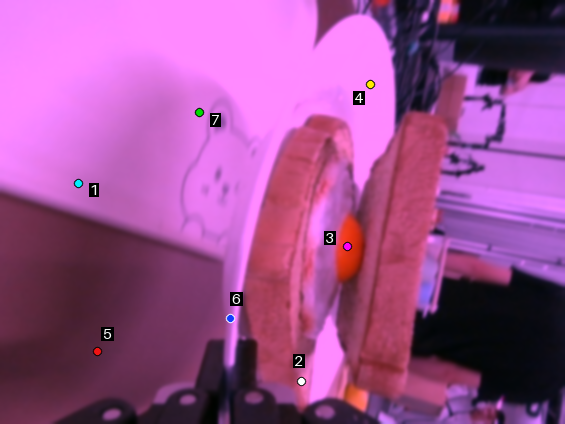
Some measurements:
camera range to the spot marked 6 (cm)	13.3
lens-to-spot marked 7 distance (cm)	28.6
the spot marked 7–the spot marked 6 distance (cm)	18.7
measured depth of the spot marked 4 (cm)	24.4
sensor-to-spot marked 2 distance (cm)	18.0
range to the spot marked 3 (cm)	19.4
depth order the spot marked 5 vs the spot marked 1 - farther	spot marked 5
